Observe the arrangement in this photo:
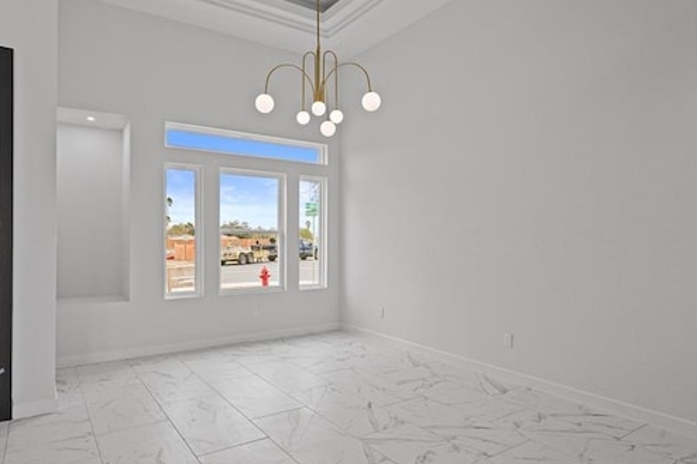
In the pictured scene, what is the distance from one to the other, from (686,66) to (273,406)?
12.1 feet

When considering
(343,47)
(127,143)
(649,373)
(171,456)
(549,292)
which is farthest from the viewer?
(343,47)

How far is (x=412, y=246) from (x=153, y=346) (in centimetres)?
300

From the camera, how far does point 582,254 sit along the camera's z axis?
3799 mm

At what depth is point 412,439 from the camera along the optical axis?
3.04 metres

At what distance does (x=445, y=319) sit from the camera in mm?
4921

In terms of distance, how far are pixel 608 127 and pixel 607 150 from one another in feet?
0.54

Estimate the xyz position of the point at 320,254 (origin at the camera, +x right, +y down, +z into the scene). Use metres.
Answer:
(-0.37, 0.30, 6.39)

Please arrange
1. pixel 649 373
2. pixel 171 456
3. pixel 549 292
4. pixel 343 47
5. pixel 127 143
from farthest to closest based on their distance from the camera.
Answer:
pixel 343 47 → pixel 127 143 → pixel 549 292 → pixel 649 373 → pixel 171 456

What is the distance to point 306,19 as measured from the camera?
17.3ft

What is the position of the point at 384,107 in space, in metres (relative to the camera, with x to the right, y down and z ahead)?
(0.43, -1.48, 5.70)

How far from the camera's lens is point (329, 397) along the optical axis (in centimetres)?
380

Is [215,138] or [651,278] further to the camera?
[215,138]

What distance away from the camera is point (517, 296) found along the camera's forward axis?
4.26 m

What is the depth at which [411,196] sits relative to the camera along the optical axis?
534 centimetres

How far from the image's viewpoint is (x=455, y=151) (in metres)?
4.84

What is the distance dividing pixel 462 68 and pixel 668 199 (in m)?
2.27

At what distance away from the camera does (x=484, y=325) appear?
453cm

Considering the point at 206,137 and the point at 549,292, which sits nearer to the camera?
the point at 549,292

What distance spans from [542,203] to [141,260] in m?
3.94

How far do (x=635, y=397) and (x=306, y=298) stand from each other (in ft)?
12.3

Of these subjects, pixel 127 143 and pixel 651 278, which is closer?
pixel 651 278

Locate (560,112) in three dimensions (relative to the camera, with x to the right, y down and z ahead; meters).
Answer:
(1.72, -0.97, 3.93)
